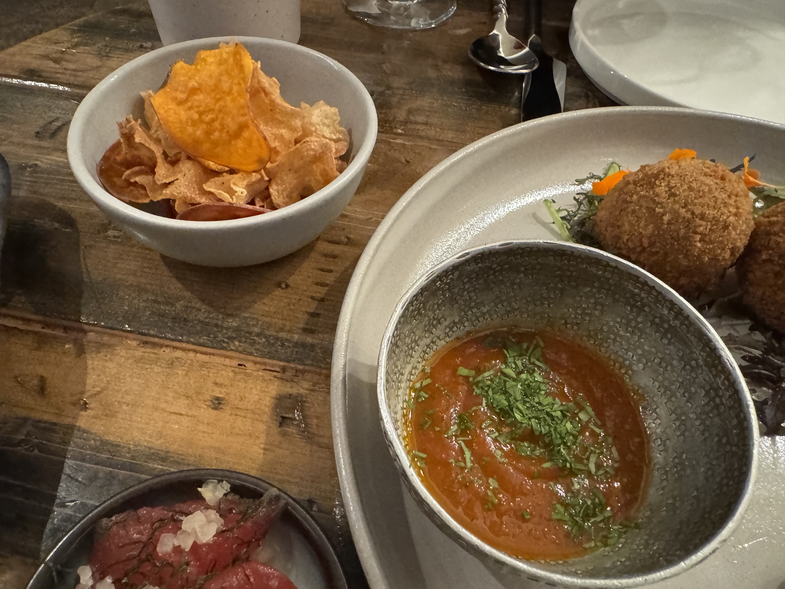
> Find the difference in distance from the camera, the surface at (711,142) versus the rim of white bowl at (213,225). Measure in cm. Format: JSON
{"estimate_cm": 8.1}
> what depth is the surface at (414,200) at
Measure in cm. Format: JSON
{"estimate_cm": 28.1}
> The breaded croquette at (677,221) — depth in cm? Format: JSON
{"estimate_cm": 25.8}
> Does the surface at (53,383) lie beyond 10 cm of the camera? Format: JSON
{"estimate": true}
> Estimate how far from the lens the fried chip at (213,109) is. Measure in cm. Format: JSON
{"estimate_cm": 26.9}
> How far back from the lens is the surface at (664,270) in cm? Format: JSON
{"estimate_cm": 26.5}
